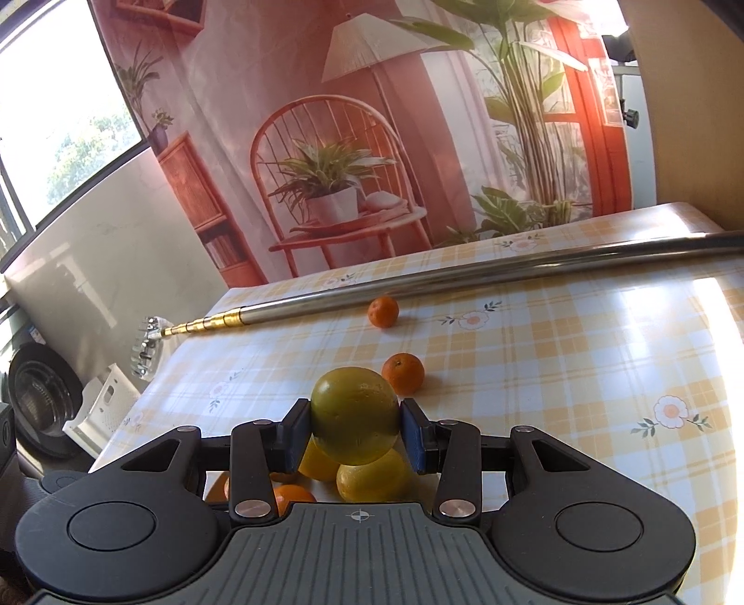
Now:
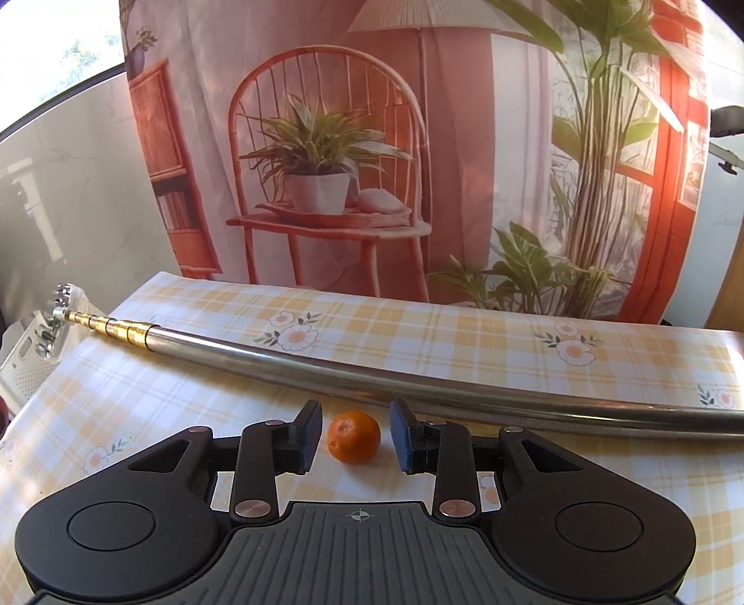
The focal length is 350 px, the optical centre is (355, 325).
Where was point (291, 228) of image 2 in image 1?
[322, 240]
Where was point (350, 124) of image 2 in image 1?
[344, 149]
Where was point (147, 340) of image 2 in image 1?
[241, 317]
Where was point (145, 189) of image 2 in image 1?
[192, 240]
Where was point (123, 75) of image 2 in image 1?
[147, 152]
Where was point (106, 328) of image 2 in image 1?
[203, 325]
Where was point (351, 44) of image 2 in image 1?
[327, 91]
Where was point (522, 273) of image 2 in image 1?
[504, 223]
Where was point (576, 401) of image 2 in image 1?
[511, 259]
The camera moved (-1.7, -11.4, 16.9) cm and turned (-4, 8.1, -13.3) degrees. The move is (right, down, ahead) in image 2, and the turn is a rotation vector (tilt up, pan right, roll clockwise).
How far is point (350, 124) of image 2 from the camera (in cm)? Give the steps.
Same point in image 1: (344, 149)
Lens distortion: too large to triangulate
Estimated depth: about 52.7 cm
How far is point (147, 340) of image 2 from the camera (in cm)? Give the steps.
Same point in image 1: (241, 317)
Lens distortion: too large to triangulate
Estimated depth: about 32.6 cm
